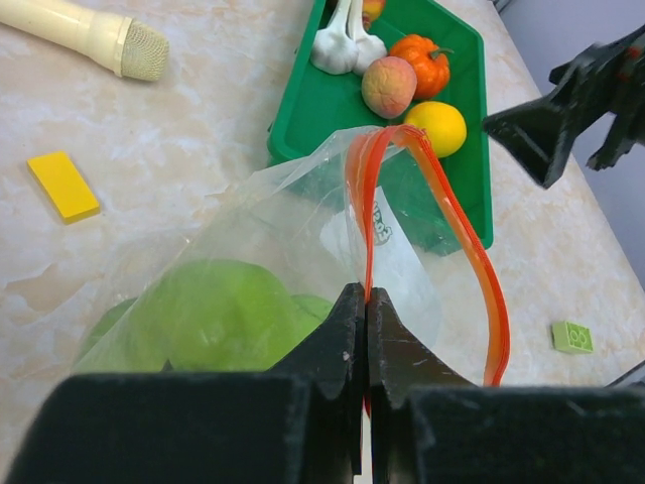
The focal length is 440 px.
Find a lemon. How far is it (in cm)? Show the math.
Position in the image: (433, 115)
Edges: (419, 104), (461, 146)
Apparent size = √((461 − 419)² + (146 − 104)²) = 59 px
Physical size ≈ 6.9 cm
Depth = focal length × physical size / apparent size = 440 × 6.9 / 59 = 51.5 cm
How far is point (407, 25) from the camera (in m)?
0.623
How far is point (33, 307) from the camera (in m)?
0.279
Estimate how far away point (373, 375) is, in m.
0.078
